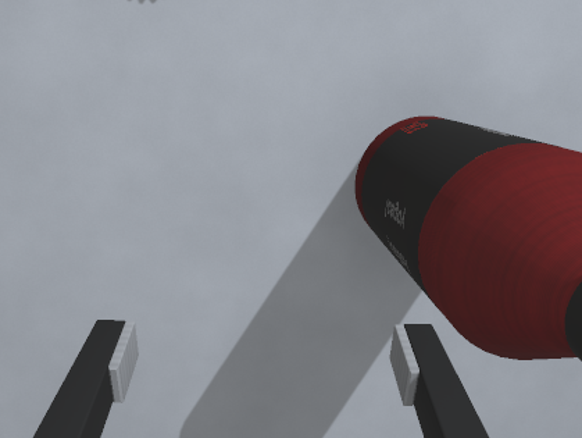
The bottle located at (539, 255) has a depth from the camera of 0.136 m.
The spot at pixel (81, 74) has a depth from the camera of 0.239 m.
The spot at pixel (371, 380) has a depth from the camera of 0.295 m.
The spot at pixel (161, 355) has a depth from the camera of 0.279 m.
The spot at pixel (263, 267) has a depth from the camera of 0.271 m.
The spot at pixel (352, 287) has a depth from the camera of 0.279 m.
